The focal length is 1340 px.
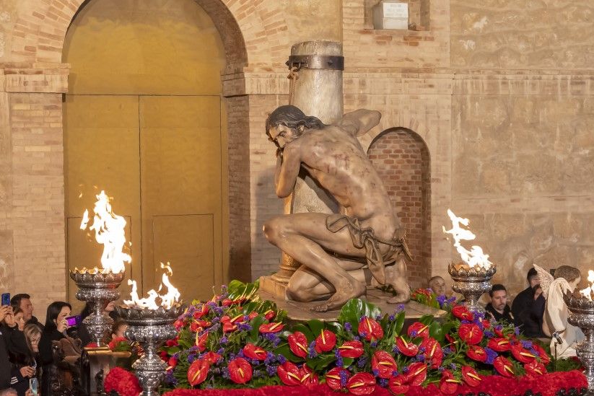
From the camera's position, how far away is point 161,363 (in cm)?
737

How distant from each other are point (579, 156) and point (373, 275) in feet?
24.7

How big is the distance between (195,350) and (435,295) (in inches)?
89.5

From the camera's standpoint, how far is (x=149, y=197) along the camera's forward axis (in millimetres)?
15049

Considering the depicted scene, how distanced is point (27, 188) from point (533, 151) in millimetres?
5930

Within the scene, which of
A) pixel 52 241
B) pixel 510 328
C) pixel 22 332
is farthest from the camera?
pixel 52 241

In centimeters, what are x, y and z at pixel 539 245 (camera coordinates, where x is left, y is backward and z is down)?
(-288, -1578, 56)

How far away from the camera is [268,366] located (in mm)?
7720

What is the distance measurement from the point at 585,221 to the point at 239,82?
15.0 ft

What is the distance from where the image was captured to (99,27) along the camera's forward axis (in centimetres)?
1482

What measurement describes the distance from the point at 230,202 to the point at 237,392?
7.96 meters

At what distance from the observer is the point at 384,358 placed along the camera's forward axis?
760 cm

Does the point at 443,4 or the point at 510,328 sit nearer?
the point at 510,328

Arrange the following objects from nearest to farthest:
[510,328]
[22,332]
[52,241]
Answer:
[510,328] < [22,332] < [52,241]

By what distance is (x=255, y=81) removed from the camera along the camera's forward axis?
14.6 m

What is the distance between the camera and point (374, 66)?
14.9 m

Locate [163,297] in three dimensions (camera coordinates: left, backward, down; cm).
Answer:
(74, -743, 55)

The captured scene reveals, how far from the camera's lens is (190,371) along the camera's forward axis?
24.7 ft

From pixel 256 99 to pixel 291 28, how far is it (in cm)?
88

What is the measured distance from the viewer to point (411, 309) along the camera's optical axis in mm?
8890

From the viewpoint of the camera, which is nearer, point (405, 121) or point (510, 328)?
point (510, 328)

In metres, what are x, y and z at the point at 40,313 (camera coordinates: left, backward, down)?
(2.64, -13.86, 1.19)

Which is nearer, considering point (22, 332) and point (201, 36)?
point (22, 332)
